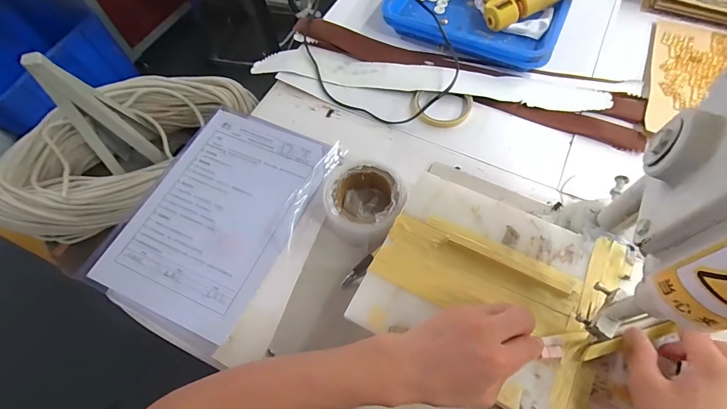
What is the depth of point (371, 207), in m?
0.455
